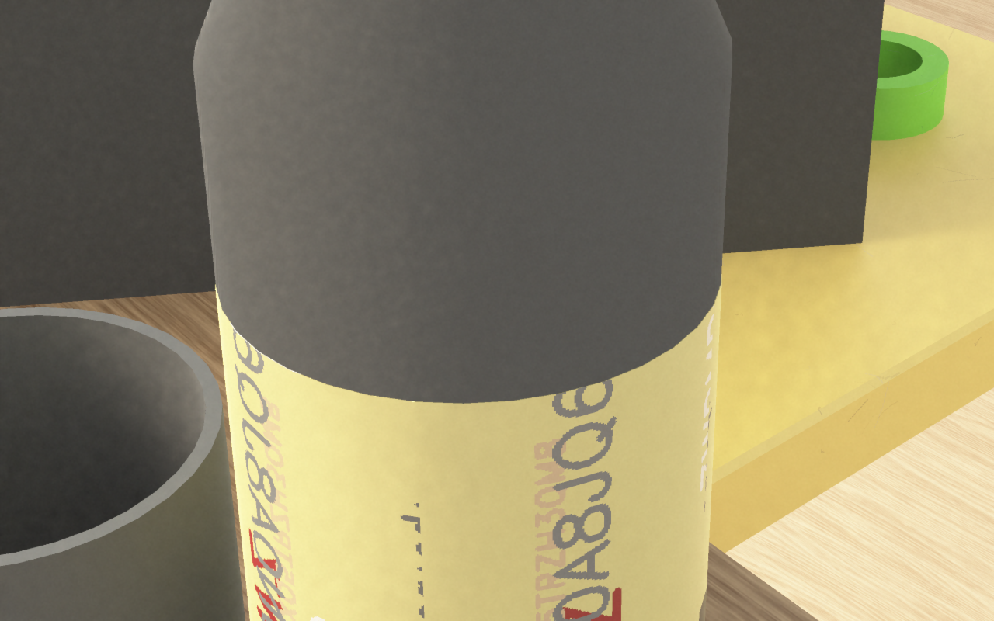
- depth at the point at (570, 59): 24.9 cm
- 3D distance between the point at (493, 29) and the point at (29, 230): 35.2 cm
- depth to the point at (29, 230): 57.1 cm
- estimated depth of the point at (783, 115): 58.1 cm
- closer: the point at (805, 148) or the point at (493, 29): the point at (493, 29)
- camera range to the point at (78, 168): 56.3 cm
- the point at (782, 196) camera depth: 59.5 cm
